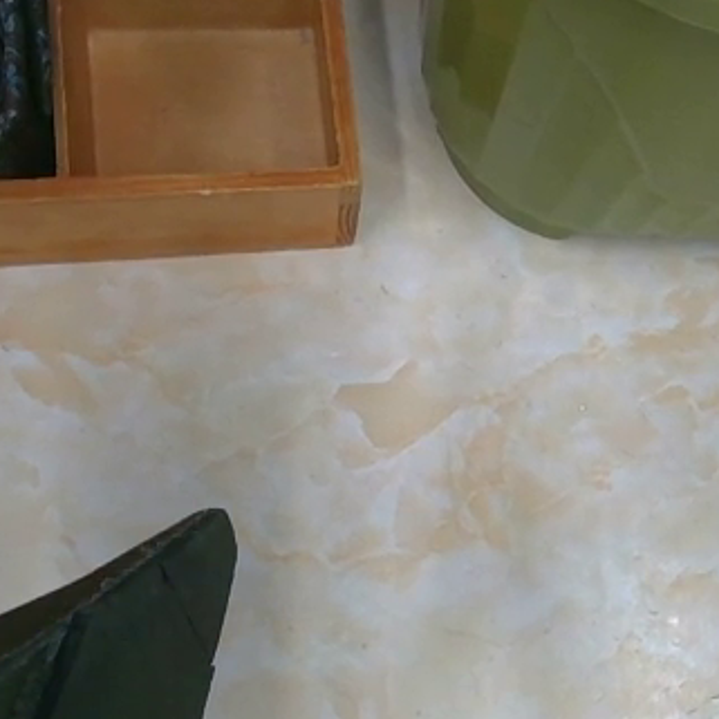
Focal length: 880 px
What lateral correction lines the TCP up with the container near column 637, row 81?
right 3.5 centimetres
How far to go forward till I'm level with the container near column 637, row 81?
11.7 centimetres
